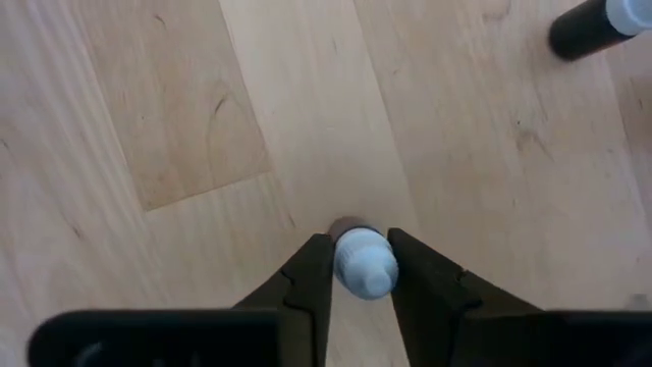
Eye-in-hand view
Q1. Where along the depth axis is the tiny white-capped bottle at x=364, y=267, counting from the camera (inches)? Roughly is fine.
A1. 3 inches

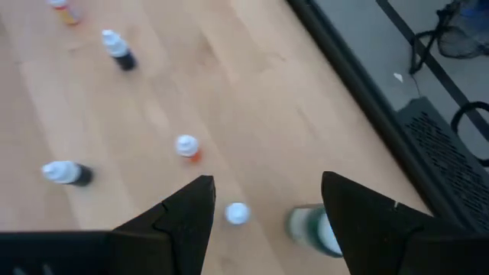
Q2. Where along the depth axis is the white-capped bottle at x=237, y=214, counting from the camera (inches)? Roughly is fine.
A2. 8 inches

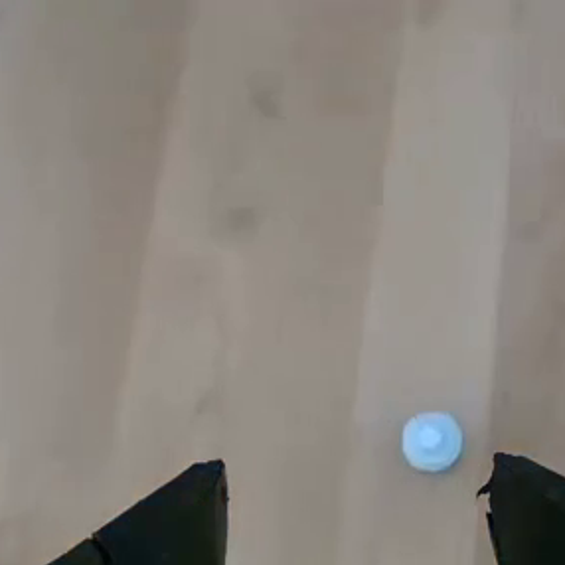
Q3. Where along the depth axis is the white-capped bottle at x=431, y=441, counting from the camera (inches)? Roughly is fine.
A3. 7 inches

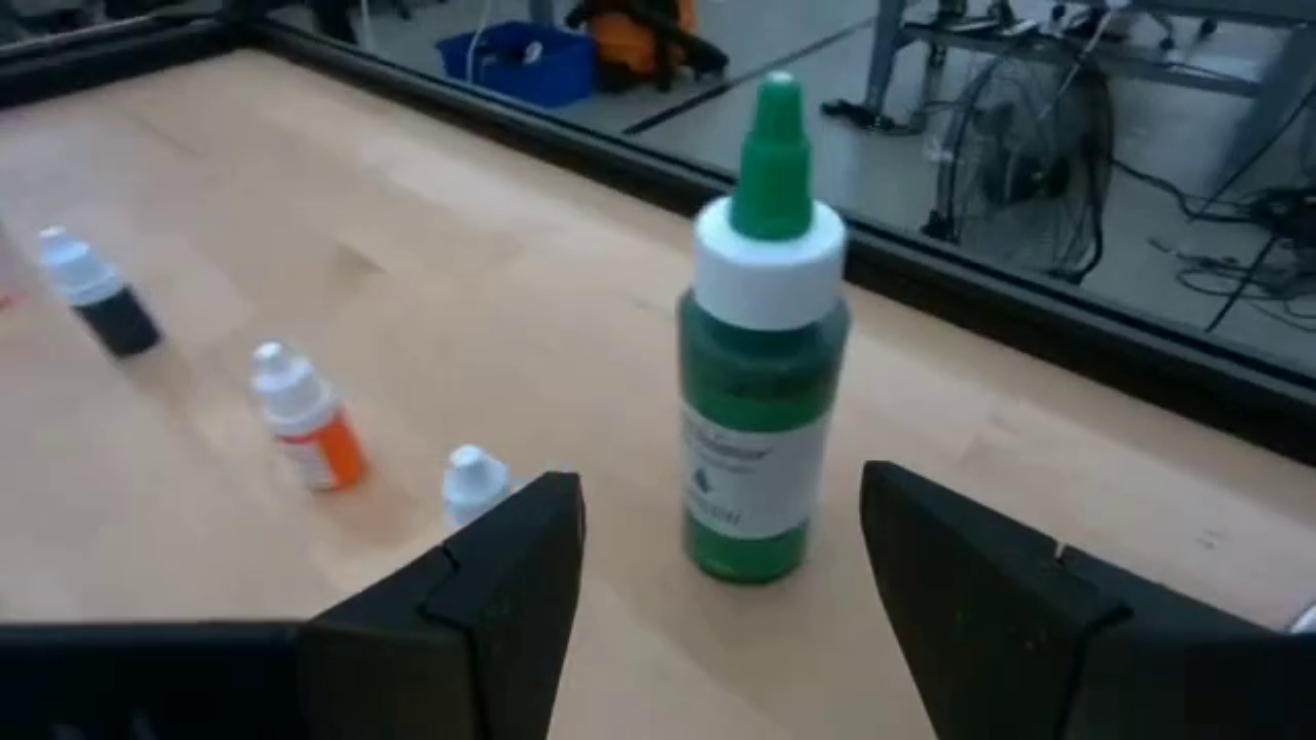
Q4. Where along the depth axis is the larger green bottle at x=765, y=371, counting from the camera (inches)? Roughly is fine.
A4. 5 inches

